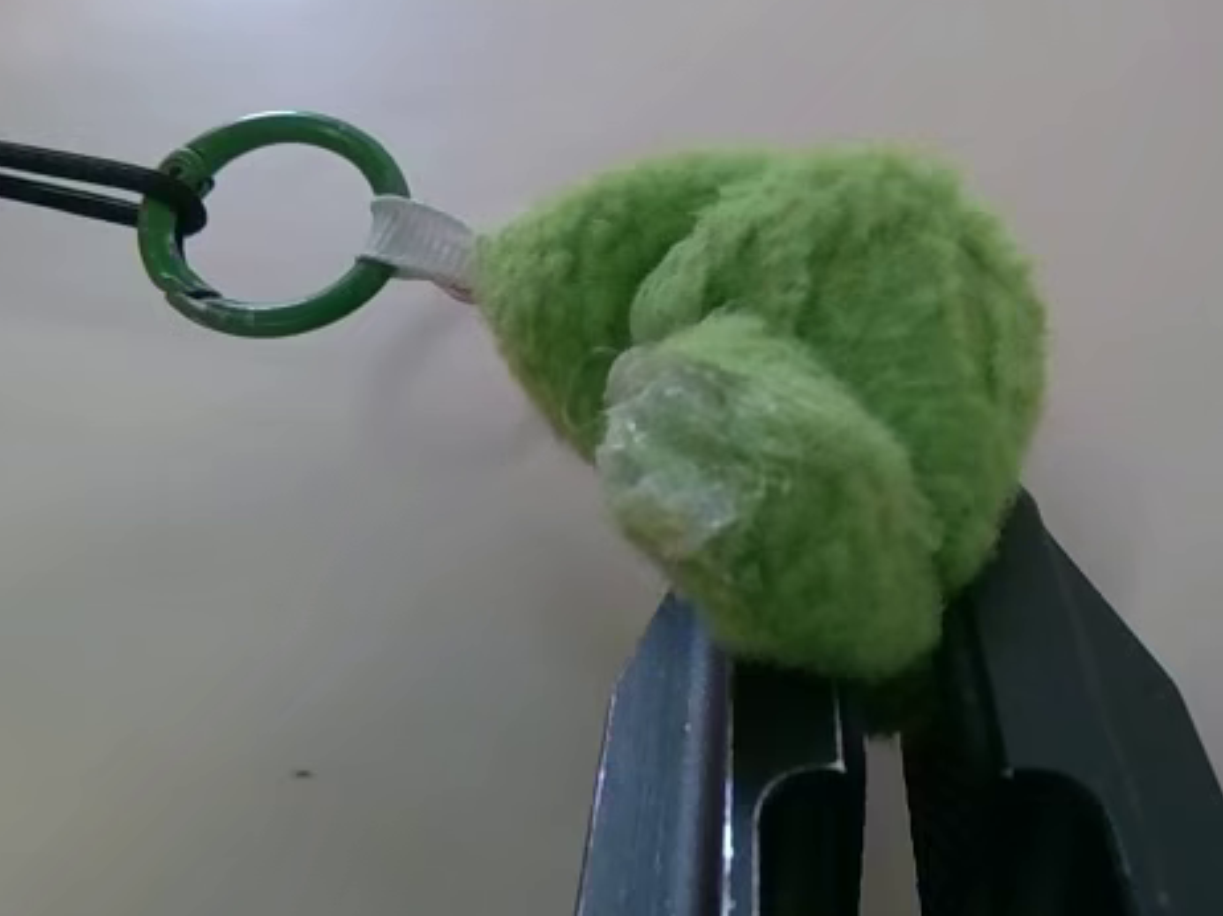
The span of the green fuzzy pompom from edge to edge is 3 centimeters.
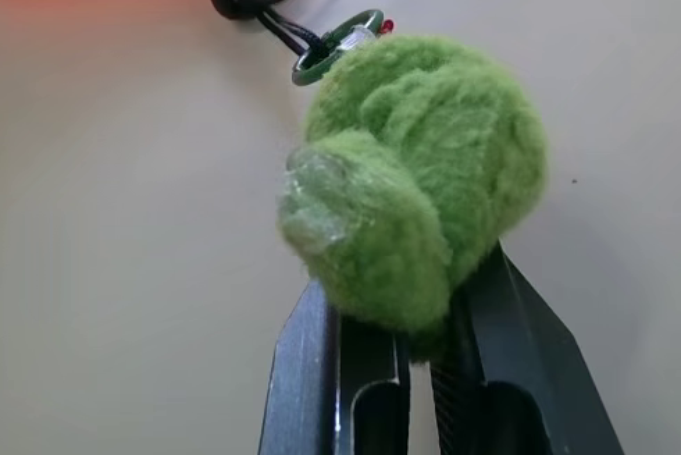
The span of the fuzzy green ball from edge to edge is 3 centimeters.
